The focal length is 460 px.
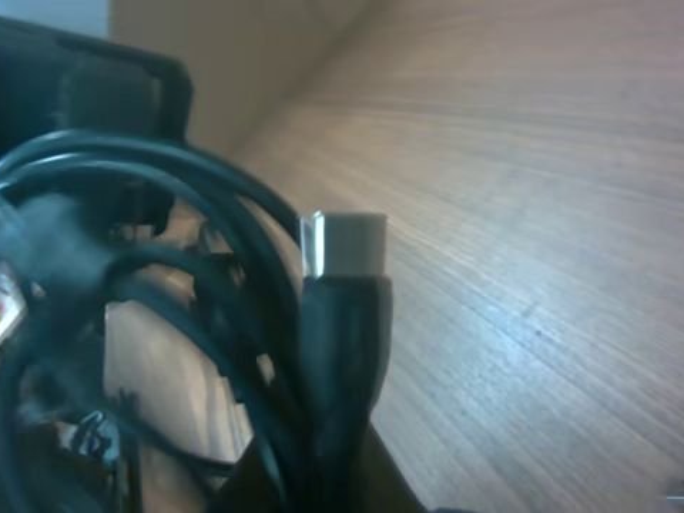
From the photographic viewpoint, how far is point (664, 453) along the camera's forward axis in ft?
0.710

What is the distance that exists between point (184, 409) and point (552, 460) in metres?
0.365

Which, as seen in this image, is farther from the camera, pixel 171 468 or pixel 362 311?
pixel 171 468

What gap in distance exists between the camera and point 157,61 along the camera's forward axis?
0.436 feet

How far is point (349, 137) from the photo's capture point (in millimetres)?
607

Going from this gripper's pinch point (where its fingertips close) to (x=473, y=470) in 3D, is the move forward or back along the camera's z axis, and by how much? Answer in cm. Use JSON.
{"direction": "forward", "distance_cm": 16.8}

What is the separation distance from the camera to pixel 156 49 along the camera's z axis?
2.484 feet

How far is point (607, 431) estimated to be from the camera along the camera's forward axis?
23.5 cm

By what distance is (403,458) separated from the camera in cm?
29.4

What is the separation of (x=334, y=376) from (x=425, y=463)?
0.792 feet

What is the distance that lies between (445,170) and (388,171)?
7.6 cm

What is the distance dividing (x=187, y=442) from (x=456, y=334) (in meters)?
0.287

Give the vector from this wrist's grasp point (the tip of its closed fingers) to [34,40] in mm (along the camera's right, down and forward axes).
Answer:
(-75, -90, 20)

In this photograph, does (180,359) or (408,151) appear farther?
(180,359)

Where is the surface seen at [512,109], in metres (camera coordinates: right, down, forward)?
(0.156, -0.136, 0.431)

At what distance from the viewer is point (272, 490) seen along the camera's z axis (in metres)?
0.061

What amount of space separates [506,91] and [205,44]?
560mm

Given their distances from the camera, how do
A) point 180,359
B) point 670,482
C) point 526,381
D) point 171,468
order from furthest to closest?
point 180,359, point 171,468, point 526,381, point 670,482

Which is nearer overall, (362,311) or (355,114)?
(362,311)

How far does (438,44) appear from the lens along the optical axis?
1.973ft

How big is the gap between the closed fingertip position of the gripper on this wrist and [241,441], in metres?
0.336

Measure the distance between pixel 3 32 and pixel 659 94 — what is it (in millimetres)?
389

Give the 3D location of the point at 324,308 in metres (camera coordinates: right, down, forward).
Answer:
(-0.003, 0.008, 0.074)

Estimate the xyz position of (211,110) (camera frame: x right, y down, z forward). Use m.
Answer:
(-0.238, -0.266, 0.830)

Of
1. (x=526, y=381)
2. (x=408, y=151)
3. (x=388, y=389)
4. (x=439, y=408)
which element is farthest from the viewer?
(x=408, y=151)

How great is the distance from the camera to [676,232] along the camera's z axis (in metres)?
0.272

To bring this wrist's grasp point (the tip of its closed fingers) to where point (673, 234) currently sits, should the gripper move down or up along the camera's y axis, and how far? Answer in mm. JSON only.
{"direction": "up", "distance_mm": 47}
